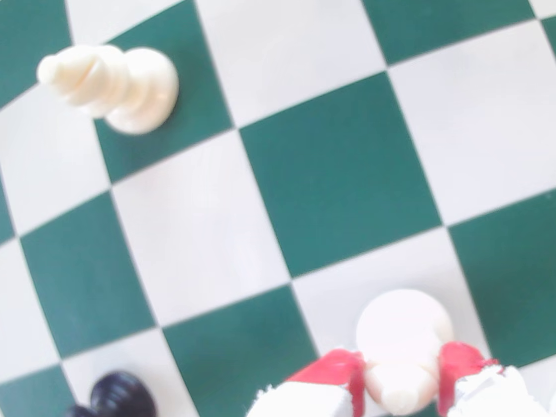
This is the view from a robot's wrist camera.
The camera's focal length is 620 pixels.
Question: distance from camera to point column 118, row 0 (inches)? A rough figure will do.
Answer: 6 inches

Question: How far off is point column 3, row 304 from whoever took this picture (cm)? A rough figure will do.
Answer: 16 centimetres

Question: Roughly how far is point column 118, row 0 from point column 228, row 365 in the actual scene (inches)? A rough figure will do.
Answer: 4 inches

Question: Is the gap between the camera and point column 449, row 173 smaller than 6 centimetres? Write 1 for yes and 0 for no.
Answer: 0

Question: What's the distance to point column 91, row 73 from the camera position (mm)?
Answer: 108 millimetres

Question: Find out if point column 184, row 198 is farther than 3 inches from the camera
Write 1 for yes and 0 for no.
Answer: 1

